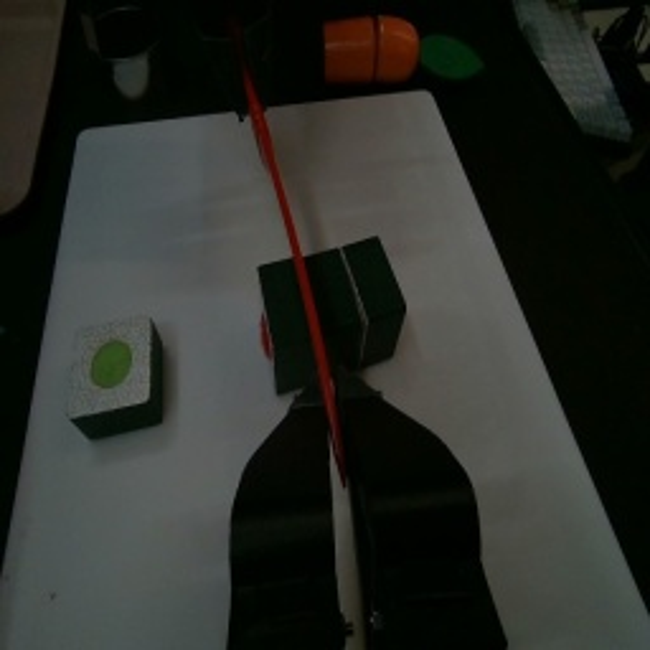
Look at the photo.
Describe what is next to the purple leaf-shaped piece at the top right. The leaf-shaped piece is green, not purple, and it is next to an orange toy that looks like a carrot.
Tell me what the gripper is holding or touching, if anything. a red knife-like object
How much farther into the scene does the spot at pixel (85, 272) lie than the spot at pixel (128, 437), in centimeters? Approx. 4.5 cm
Guess how far the orange toy at (369, 39) is from the lens. I need it in centimeters. Approx. 32.1 cm
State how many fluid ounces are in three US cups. 24 fluid ounces
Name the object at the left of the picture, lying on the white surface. a toy sushi roll piece
